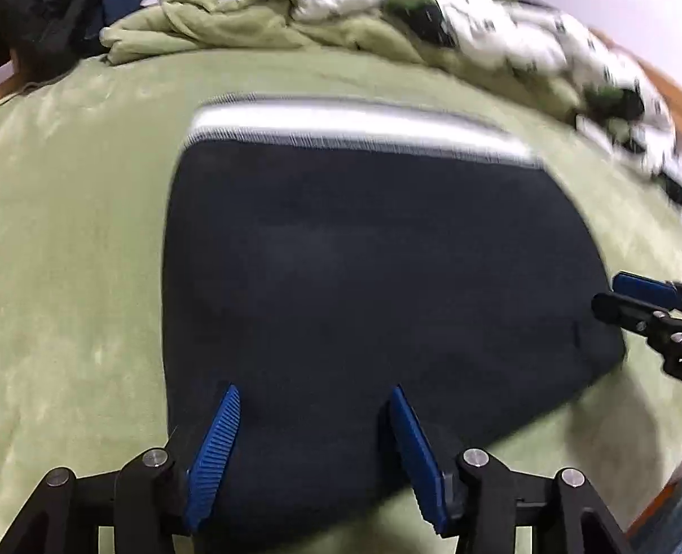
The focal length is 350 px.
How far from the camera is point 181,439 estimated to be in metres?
0.08

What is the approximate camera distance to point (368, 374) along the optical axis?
0.469 ft

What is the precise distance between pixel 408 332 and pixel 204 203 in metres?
0.13

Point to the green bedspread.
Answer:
(16, 362)

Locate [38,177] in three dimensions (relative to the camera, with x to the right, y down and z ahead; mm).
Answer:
(-311, -113, 249)

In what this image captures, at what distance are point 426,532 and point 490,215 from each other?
20.0cm

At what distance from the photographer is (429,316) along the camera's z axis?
0.17 m

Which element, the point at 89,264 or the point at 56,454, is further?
the point at 89,264

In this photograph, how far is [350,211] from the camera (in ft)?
0.67

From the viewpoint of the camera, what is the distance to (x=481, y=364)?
0.518ft

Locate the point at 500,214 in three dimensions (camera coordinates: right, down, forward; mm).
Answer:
(115, -46, 229)

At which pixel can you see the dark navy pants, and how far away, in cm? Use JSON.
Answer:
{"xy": [366, 294], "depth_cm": 16.8}

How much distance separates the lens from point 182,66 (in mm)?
496

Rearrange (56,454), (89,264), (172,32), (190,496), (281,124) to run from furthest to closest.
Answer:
1. (172,32)
2. (281,124)
3. (89,264)
4. (56,454)
5. (190,496)

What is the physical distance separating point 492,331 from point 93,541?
0.612 ft

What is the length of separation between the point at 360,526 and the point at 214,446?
0.295 ft

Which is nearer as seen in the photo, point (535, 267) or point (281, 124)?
point (535, 267)

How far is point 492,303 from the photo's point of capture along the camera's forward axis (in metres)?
0.18

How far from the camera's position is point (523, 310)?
183 millimetres
